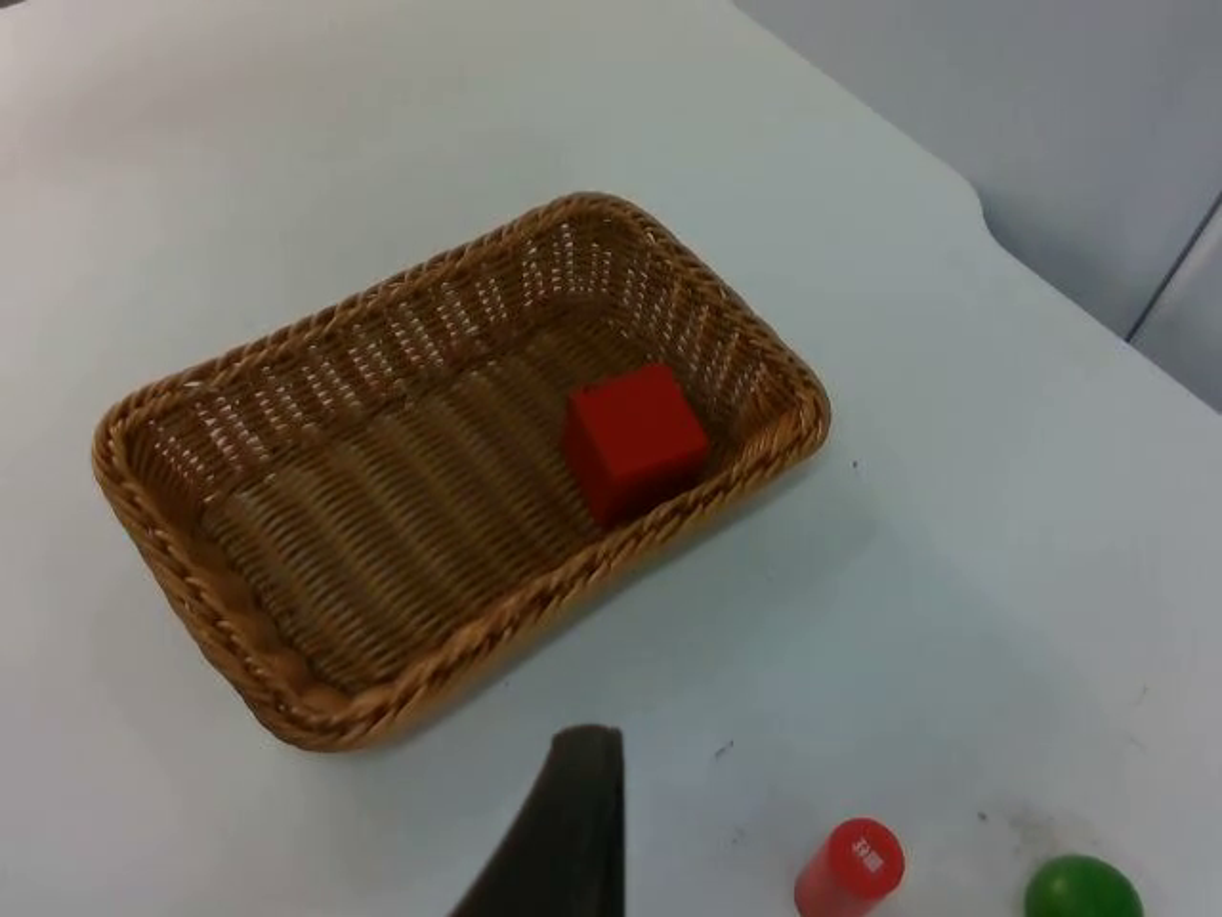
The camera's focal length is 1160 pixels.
- true length of the basket: 29.3 centimeters.
